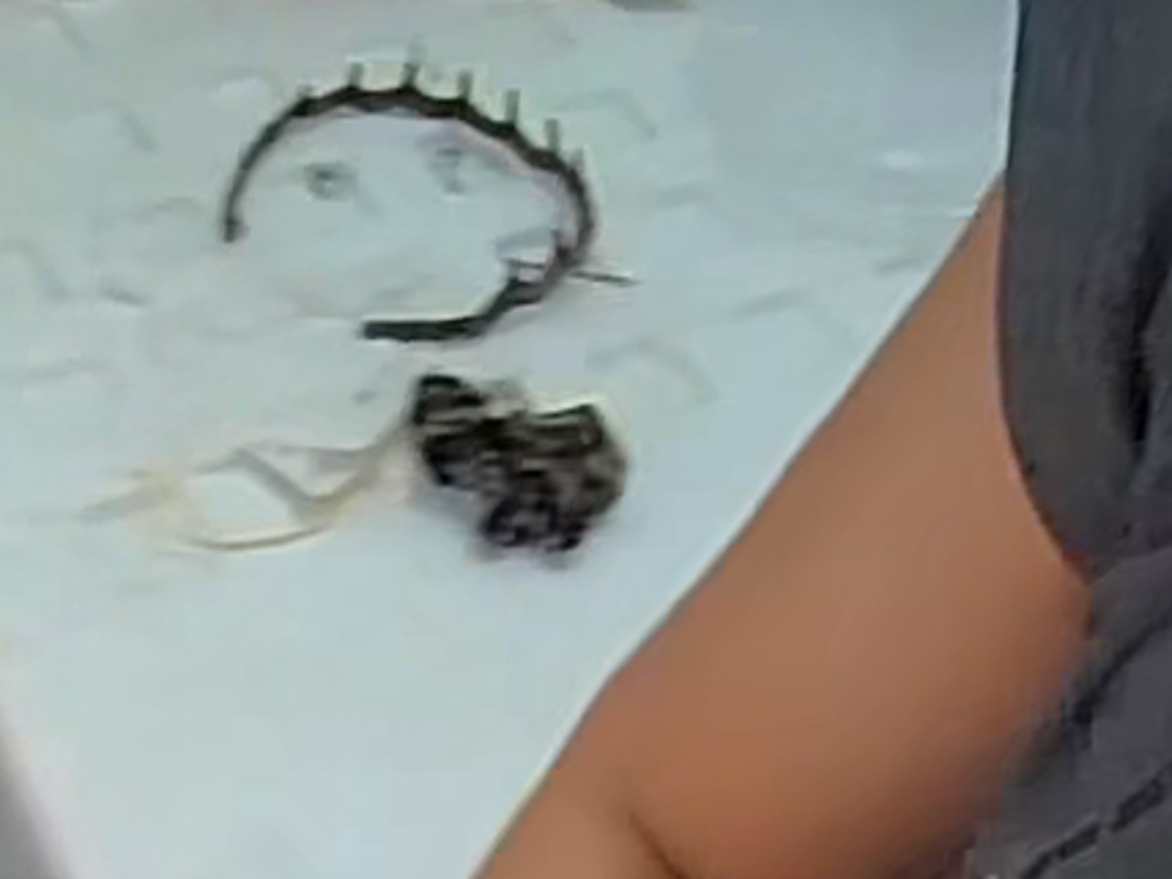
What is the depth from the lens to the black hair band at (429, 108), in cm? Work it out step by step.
Opposite edges: (219, 210), (596, 210)
True span parallel to the image plane ≈ 15.2 cm
Apparent span = 596 − 219 = 377 px
Focal length ≈ 2060 px
Depth = focal length × true span / apparent span = 2060 × 15.2 / 377 = 83.1 cm
